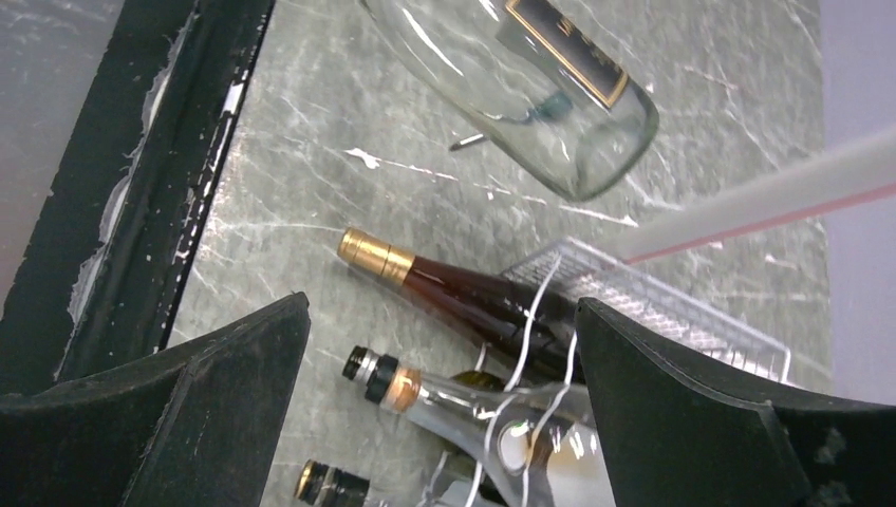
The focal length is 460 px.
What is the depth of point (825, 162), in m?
0.19
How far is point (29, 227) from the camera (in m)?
0.37
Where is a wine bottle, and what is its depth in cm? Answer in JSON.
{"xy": [480, 301], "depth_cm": 39.0}
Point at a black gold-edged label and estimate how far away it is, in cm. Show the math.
Location: (595, 71)
Edges: (555, 57), (580, 30)
Span in the image = √((580 - 555)² + (57 - 30)²) = 37 px
Real span ≈ 2.1 cm
Depth = focal length × real span / span in the image = 460 × 2.1 / 37 = 26.1 cm
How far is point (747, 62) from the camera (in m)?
0.61
